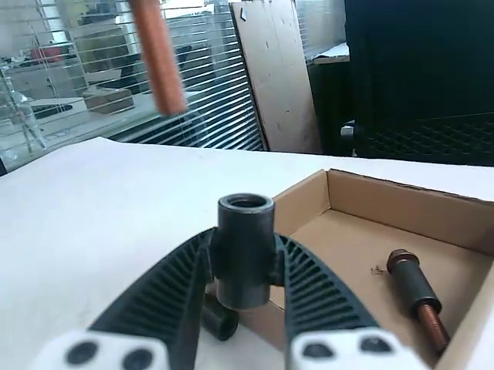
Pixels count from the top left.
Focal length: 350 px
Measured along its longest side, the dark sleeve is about 4 centimeters.
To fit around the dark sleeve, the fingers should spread 2 centimeters.
